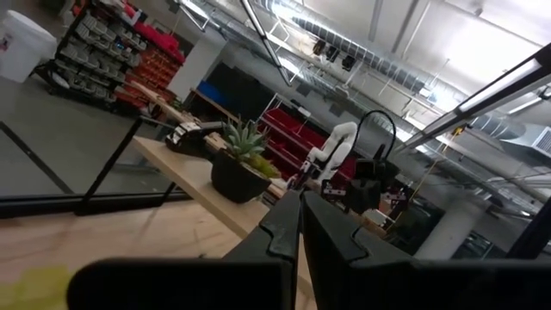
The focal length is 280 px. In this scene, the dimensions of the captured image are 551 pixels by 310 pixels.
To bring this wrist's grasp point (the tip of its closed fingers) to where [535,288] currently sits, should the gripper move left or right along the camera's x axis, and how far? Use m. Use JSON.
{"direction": "right", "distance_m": 0.024}

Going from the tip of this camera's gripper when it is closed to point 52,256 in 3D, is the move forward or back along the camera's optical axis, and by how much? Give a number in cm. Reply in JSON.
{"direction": "forward", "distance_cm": 21.7}

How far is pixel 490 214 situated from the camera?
4.64 metres

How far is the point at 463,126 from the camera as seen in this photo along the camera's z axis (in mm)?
3960

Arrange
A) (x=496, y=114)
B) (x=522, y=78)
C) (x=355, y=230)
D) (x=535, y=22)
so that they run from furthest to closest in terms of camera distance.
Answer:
(x=496, y=114), (x=535, y=22), (x=522, y=78), (x=355, y=230)

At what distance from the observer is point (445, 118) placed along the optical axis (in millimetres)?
3062

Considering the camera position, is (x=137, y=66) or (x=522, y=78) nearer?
(x=522, y=78)

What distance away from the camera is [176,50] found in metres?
4.58

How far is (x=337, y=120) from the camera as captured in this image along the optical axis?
4.74 meters

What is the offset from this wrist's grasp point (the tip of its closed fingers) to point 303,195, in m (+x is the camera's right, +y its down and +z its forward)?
(-0.001, -0.005, -0.008)

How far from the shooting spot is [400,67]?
3706mm

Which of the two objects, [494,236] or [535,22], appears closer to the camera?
[535,22]

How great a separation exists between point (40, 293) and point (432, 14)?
3.50 m

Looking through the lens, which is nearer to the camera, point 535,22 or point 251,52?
point 535,22

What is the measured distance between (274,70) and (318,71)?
0.82 metres

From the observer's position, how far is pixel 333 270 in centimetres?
6.8

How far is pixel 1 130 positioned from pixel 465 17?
3999 mm

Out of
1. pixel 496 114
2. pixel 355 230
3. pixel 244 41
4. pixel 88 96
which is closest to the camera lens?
pixel 355 230

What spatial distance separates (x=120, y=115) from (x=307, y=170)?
3.30 metres

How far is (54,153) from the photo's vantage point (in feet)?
7.25

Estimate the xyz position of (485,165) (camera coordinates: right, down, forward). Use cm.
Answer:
(299.1, 11.6, 397.6)

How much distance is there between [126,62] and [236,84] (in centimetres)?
177.5

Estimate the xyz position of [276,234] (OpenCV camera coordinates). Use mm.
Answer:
(0, 19, 70)

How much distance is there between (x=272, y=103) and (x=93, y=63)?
266.5 cm

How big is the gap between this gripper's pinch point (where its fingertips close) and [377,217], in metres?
2.47

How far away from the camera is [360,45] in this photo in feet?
12.61

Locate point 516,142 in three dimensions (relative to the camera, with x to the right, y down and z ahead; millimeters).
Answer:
(2839, -180, 3269)
